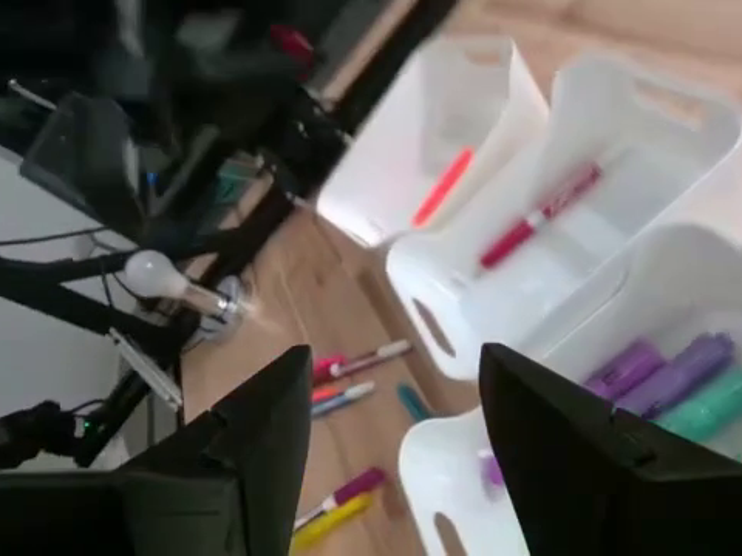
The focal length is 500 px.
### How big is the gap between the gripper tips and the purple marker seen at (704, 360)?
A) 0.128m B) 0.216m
B

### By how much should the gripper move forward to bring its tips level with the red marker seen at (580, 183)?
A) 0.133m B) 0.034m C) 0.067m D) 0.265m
D

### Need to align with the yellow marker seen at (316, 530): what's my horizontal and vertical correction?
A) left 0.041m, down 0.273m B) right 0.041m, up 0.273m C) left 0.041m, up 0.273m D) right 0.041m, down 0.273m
A

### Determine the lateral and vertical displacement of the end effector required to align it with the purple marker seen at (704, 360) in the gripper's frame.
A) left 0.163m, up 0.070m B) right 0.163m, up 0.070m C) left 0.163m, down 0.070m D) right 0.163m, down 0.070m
D

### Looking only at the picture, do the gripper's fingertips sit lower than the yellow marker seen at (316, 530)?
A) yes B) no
B

